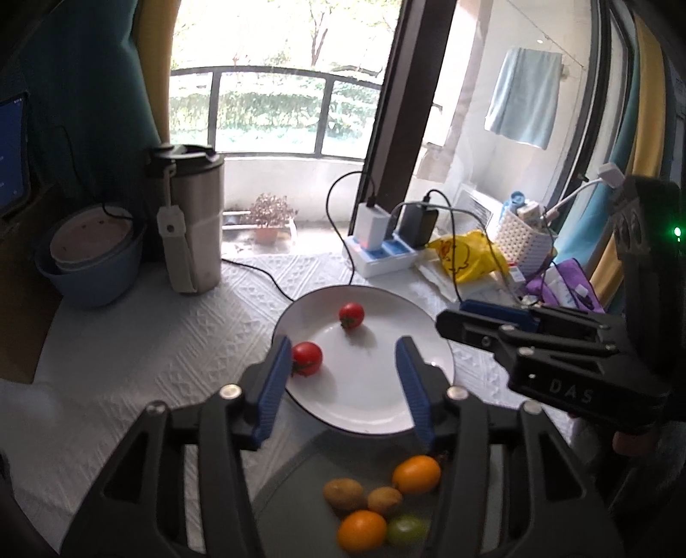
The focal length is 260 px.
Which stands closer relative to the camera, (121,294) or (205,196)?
(205,196)

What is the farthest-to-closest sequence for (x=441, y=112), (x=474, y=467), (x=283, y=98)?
(x=441, y=112)
(x=283, y=98)
(x=474, y=467)

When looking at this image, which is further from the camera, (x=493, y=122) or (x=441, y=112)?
(x=441, y=112)

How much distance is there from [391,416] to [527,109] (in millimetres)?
1725

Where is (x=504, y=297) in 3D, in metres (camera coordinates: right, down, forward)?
(0.278, 0.034, 0.385)

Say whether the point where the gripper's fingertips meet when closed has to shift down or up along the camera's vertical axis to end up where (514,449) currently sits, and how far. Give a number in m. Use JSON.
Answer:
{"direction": "down", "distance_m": 0.019}

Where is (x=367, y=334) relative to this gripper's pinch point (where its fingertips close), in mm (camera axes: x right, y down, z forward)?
(29, 27, 150)

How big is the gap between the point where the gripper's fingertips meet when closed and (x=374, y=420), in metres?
0.114

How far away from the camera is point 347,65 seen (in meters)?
1.368

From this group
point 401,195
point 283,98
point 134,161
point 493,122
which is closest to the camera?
point 134,161

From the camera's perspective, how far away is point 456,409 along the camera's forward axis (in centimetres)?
7.0

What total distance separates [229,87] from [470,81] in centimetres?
180.1

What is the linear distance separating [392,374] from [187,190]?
0.851 feet

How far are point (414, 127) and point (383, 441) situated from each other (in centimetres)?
43.8

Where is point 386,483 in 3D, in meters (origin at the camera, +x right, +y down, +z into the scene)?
(0.036, 0.164, 0.160)

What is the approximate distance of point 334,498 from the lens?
0.132 meters

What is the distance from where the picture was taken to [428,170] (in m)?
1.931

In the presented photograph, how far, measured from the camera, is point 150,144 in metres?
0.190

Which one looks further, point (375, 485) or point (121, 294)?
point (121, 294)

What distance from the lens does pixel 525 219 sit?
0.374 meters

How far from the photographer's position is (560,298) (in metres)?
0.326

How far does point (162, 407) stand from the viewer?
65 mm

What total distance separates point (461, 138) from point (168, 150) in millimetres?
2243

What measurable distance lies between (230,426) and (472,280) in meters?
0.382

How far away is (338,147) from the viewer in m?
1.769

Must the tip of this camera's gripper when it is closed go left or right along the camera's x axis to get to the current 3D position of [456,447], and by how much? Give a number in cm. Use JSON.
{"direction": "right", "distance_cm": 3.1}

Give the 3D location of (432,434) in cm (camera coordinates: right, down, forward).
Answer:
(2.8, 4.7, 6.6)
